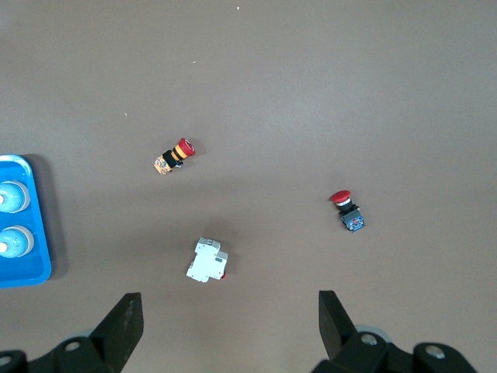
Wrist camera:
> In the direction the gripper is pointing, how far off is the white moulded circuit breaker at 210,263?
0.412 meters
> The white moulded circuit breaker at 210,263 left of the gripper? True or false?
True
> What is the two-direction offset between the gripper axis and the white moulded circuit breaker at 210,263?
Left: 0.064 meters, down: 0.138 meters
